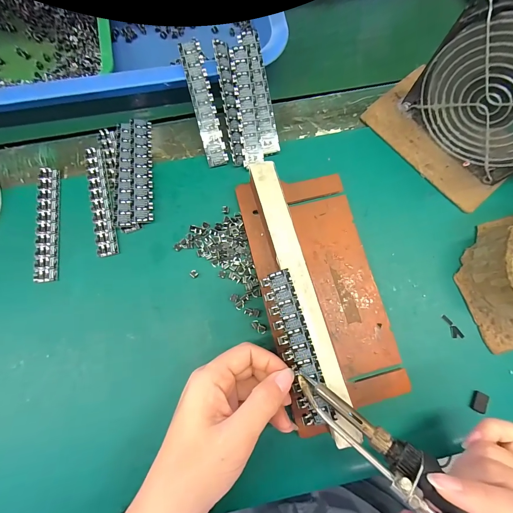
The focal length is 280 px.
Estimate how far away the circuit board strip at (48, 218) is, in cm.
26.0
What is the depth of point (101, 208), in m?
0.26
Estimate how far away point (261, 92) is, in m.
0.27
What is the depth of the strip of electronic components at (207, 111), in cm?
26.6
